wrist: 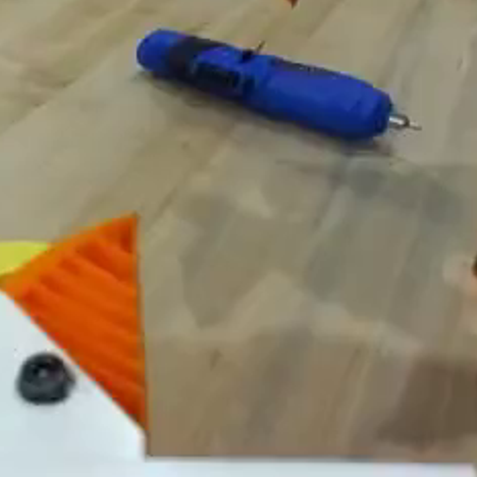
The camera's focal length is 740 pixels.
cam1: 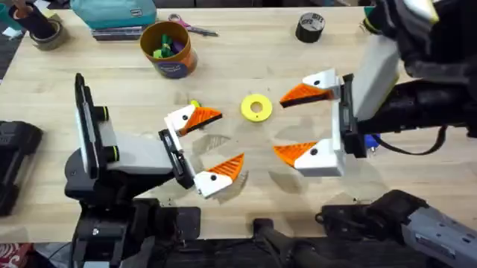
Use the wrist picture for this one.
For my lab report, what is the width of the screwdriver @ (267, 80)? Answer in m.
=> It's about 0.046 m across.
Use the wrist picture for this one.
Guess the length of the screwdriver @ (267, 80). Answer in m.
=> Around 0.221 m long.
